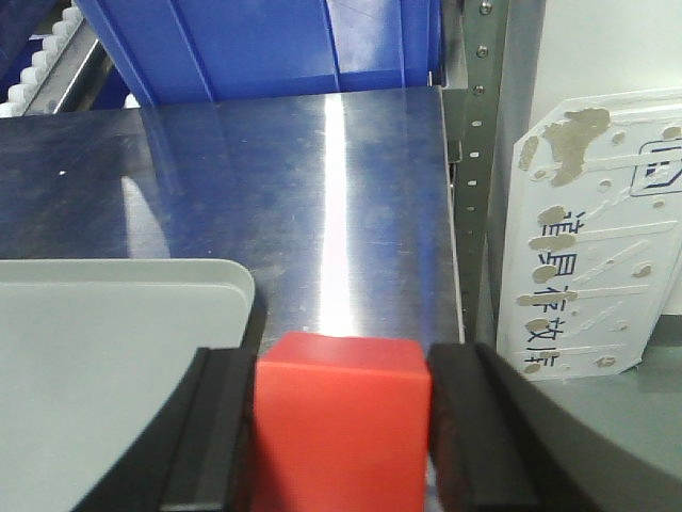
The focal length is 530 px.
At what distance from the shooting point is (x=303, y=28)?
46.6 cm

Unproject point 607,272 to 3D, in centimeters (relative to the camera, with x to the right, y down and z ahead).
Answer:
(45.9, 6.1, 91.8)

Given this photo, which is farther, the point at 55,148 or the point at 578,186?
the point at 578,186

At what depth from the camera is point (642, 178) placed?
0.790 metres

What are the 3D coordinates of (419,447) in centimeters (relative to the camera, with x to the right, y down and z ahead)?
(1.4, 3.9, 9.8)

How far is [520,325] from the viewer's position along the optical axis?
1.020 metres

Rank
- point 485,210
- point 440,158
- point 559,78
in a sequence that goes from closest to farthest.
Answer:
1. point 440,158
2. point 559,78
3. point 485,210

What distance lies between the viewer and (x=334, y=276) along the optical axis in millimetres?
352

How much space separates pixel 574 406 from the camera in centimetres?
109.7

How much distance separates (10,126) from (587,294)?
0.915m

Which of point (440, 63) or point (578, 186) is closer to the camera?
point (440, 63)

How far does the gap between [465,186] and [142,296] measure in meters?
0.505

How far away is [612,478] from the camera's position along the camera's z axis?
0.223ft

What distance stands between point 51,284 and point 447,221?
0.288 meters

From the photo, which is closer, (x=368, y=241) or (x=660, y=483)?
(x=660, y=483)

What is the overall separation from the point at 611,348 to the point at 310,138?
872 mm

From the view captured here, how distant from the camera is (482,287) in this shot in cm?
102.7

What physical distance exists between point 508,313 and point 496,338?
0.281ft

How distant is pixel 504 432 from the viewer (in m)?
0.088

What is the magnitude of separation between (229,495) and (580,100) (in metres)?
0.755

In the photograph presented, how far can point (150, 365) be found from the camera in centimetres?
32.3

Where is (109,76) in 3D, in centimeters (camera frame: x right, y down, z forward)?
(-29.0, -20.1, 66.4)

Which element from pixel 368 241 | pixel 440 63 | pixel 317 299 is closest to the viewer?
pixel 317 299
